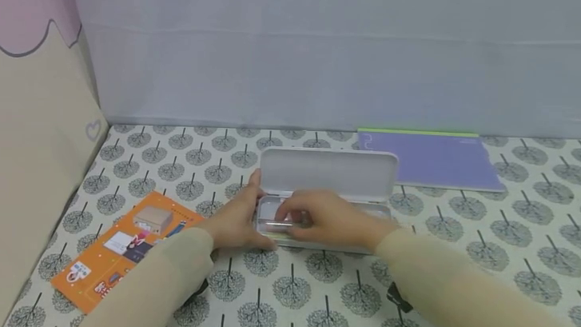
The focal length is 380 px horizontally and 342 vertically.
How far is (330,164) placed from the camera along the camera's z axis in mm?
606

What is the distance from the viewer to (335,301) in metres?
0.534

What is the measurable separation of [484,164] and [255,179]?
399mm

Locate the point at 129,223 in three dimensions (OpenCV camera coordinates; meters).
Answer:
(-0.255, 0.107, 0.574)

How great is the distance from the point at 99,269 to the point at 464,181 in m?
0.598

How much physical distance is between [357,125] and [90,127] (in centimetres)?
51.6

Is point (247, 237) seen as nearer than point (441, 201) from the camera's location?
Yes

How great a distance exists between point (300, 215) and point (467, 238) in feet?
0.785

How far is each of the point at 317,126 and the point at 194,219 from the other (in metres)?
0.324

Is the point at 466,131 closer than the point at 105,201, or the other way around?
the point at 105,201

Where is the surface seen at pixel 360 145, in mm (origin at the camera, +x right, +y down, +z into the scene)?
(124, -38, 747)

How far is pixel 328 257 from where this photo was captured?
57.7 centimetres

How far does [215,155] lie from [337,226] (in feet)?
1.023

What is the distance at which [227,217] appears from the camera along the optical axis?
0.505m

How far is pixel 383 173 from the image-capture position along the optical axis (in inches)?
24.13

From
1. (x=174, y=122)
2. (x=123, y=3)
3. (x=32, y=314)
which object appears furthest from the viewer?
(x=174, y=122)

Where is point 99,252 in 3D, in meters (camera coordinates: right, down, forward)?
(-0.285, 0.150, 0.532)

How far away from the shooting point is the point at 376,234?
475mm

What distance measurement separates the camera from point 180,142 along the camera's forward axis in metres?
0.732

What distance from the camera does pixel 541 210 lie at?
66.7 centimetres

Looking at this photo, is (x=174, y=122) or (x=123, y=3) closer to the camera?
(x=123, y=3)

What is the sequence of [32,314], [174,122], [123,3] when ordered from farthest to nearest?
[174,122], [123,3], [32,314]

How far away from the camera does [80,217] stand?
0.586 metres
